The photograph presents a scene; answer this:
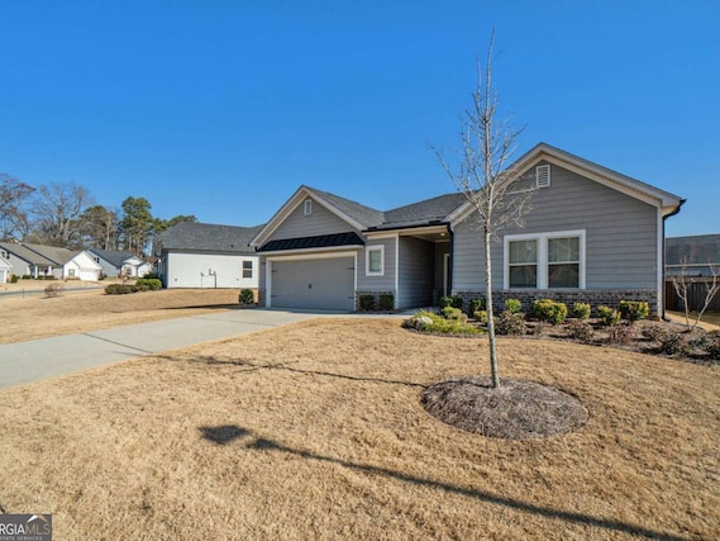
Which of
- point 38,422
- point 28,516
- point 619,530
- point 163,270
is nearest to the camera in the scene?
point 619,530

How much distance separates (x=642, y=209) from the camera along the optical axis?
951cm

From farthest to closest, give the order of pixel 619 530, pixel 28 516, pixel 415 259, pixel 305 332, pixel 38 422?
pixel 415 259 → pixel 305 332 → pixel 38 422 → pixel 28 516 → pixel 619 530

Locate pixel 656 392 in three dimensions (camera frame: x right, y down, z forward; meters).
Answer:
(3.85, 1.58, 4.56)

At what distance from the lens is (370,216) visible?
16.9 m

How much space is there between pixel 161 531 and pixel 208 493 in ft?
1.41

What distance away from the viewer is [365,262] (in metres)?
14.6

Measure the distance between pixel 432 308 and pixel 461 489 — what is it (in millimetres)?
11267

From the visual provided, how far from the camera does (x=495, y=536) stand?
2.40m

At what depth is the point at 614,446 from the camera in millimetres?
3405

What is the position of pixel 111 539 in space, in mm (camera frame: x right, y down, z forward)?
(-1744, 1894, 2647)

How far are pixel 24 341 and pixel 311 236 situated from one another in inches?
387

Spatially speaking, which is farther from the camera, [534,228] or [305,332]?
[534,228]

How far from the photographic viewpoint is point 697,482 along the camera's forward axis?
2.86m

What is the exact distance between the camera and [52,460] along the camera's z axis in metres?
3.72

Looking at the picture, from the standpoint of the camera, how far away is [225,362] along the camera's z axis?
22.1ft

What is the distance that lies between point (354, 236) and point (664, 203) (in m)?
9.91

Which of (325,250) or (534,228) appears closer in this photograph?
(534,228)

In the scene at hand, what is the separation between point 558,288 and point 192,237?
27551 mm

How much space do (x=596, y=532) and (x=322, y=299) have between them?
14107 mm

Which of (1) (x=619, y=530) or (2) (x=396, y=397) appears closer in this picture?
(1) (x=619, y=530)

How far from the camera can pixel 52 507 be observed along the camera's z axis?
3.03 meters

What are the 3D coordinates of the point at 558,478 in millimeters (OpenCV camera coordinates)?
(1672, 1743, 2979)
